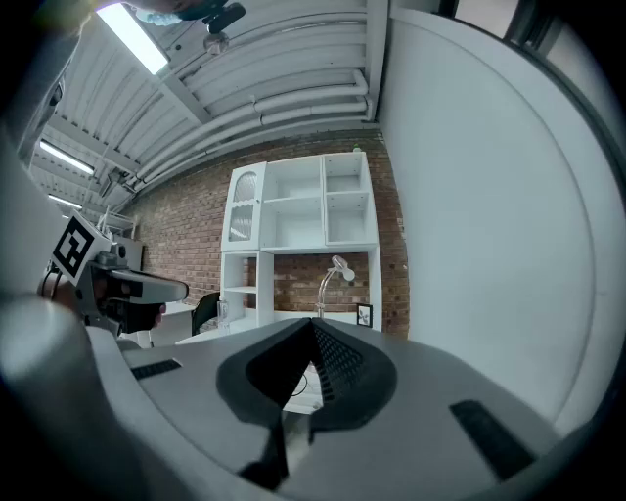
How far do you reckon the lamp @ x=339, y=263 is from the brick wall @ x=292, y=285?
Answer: 24.4 in.
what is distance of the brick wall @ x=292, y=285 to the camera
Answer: 44.0 in.
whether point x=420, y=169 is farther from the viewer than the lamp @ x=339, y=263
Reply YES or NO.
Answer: YES.
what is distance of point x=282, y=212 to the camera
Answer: 43.4 in.
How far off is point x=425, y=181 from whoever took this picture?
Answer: 27.6 in.
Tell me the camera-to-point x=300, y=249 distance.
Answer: 33.4 in.
